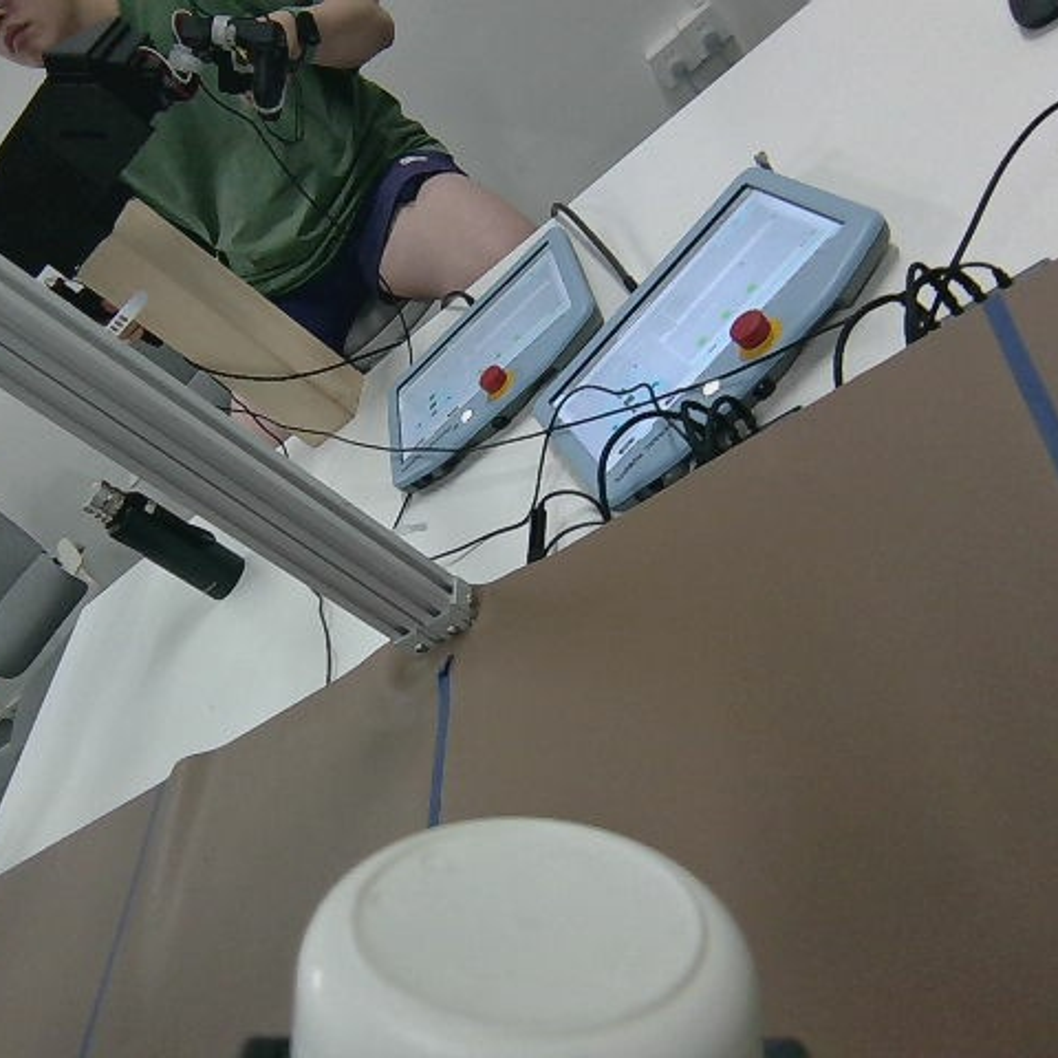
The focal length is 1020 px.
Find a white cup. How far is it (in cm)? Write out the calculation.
Location: (490, 937)
Edge pixels: (305, 937), (741, 937)
Size in the image = 741 - 305 = 436 px
True size ≈ 6.3 cm
Depth = focal length * true size / size in the image = 1020 * 6.3 / 436 = 14.7 cm
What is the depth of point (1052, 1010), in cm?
34.2
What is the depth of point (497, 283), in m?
1.196
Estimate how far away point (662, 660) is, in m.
0.568
